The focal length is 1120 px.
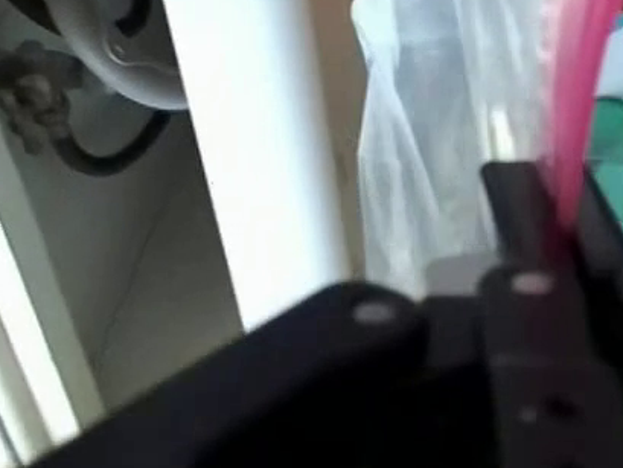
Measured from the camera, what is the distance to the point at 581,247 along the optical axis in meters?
0.14

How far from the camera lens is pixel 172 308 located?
0.99 metres

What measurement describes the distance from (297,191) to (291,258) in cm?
5.5

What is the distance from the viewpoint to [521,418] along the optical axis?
97 mm

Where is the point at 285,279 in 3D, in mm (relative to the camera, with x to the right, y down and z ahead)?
(-17, 29, 735)

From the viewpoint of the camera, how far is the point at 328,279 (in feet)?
2.41

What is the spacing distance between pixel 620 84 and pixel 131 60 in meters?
0.33

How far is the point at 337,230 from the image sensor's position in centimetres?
71.9

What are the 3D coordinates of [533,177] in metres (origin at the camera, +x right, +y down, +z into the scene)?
(0.031, -0.008, 0.157)

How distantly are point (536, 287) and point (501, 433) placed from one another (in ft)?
0.11

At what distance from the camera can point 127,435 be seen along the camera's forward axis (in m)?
0.10

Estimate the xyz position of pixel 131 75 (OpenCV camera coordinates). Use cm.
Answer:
(-11.7, -10.3, 72.1)

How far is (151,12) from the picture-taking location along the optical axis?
75.3 cm

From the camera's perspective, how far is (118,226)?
98.1 centimetres

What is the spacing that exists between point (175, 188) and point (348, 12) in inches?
17.39

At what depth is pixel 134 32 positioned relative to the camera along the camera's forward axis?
737mm
